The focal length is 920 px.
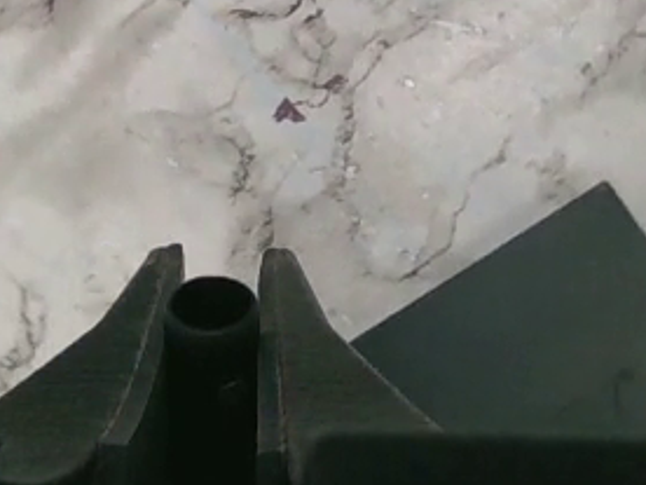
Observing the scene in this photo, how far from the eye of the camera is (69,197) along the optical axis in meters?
0.279

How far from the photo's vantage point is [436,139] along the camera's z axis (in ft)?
0.922

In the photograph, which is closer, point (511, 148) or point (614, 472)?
point (614, 472)

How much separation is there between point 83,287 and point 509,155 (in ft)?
0.442

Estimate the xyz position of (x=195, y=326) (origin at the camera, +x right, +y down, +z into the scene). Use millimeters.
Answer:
(-16, 10, 113)

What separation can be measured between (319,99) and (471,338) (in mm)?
87

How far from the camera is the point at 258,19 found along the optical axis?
28.6 cm

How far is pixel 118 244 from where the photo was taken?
0.910ft

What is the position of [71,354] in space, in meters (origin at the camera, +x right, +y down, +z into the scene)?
(-0.027, 0.012, 0.099)

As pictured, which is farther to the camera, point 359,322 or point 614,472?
point 359,322

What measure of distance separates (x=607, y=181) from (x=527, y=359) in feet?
0.214

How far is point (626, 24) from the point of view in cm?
28.5

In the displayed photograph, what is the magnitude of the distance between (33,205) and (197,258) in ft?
0.177

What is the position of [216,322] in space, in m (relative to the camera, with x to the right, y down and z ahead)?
(-0.013, 0.010, 0.116)

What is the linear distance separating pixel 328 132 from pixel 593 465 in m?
0.250

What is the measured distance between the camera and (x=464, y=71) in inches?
11.17

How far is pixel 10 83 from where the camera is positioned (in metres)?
0.283

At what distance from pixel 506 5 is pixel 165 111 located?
0.112 meters

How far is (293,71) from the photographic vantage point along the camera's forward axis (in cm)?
28.4

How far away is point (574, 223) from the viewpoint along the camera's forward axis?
25.4 centimetres

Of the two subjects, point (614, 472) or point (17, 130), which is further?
point (17, 130)
